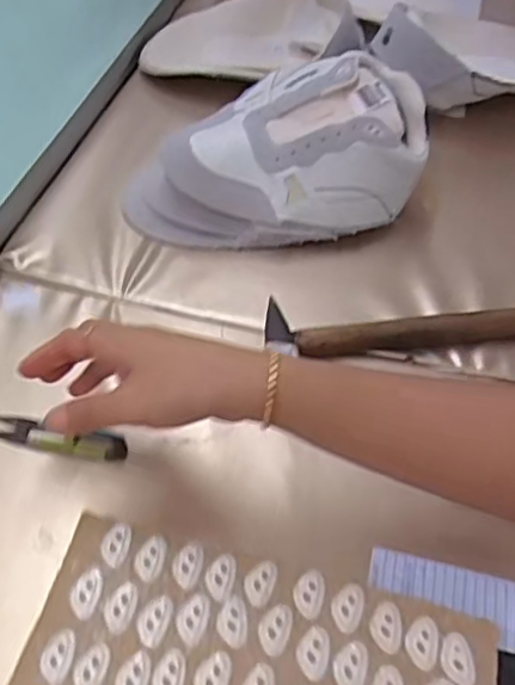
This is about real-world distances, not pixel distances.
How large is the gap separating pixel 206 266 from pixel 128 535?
262mm

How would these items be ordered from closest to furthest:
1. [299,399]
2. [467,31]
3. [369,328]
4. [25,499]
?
[299,399] < [25,499] < [369,328] < [467,31]

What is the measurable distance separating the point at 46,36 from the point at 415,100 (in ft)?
2.106

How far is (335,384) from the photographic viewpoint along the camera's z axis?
39.3 cm

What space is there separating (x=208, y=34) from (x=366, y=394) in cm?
55.3

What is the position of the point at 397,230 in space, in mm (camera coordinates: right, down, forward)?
(129, -103, 657)

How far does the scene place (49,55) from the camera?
3.403 ft

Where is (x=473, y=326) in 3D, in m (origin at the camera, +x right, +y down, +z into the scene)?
(0.168, -0.014, 0.563)

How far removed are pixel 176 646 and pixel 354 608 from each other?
10.0cm

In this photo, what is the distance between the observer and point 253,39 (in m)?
0.801

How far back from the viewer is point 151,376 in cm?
39.5

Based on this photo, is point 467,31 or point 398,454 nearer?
point 398,454

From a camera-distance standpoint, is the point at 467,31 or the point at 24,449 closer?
the point at 24,449

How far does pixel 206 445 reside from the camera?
0.505 meters

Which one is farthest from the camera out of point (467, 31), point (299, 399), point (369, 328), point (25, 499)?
point (467, 31)

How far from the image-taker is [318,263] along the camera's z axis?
61.7 cm

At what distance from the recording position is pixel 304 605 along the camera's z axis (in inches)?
16.45

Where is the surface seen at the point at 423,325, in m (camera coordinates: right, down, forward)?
(0.128, -0.014, 0.560)

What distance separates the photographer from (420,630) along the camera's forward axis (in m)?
0.411

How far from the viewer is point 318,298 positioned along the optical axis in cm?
60.2

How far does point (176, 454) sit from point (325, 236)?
9.47 inches

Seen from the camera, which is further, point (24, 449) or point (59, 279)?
point (59, 279)

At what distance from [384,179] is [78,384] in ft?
1.035
